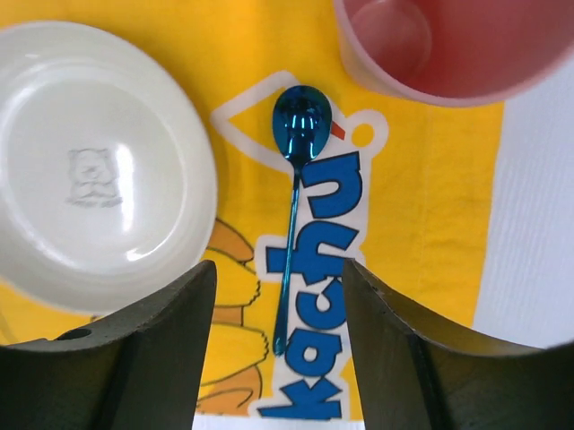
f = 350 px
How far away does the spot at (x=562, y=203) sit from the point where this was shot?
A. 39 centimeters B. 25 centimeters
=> B.
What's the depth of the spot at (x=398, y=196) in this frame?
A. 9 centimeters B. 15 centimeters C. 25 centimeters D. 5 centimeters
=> C.
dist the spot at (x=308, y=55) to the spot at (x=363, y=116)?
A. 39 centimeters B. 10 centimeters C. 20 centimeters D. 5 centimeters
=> D.
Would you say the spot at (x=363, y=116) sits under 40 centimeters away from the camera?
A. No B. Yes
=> B.
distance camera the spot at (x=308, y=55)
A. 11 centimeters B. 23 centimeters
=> B.
